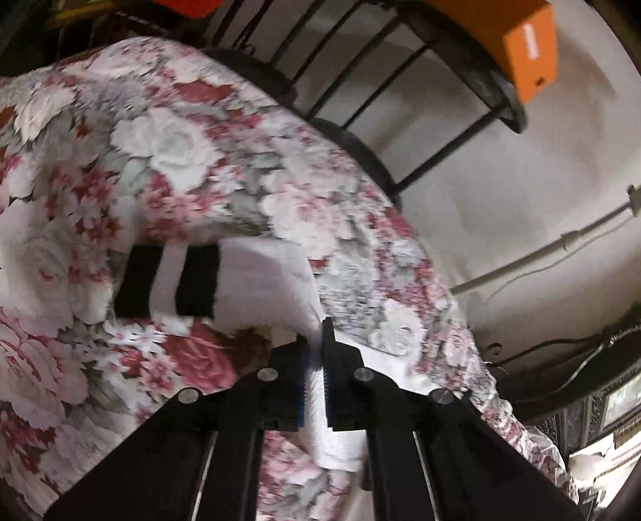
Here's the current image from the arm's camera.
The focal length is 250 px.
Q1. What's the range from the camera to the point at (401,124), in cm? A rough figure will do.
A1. 67 cm

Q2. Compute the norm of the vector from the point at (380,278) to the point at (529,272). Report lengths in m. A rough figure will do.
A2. 0.69 m

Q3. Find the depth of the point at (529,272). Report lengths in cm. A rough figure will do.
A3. 62 cm

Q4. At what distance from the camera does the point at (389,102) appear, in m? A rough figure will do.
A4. 0.65 m

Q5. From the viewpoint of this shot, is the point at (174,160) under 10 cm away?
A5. no

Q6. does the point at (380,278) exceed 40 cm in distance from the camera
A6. no

